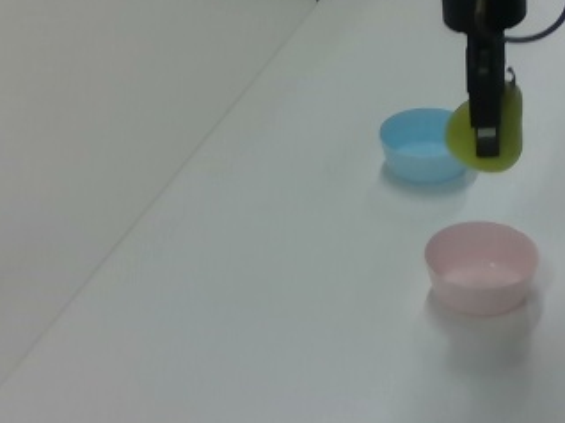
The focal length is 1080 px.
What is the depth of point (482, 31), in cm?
93.9
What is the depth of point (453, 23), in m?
0.950
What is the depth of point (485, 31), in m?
0.939
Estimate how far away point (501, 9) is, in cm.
92.9
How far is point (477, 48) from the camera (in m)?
0.949
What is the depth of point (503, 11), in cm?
93.0
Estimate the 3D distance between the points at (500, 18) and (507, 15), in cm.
0.7
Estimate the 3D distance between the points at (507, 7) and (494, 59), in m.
0.046
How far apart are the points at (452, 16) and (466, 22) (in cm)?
1.5
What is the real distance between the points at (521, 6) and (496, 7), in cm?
2.9
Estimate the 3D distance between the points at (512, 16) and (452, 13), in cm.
5.2
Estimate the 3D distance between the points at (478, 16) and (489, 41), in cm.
2.5
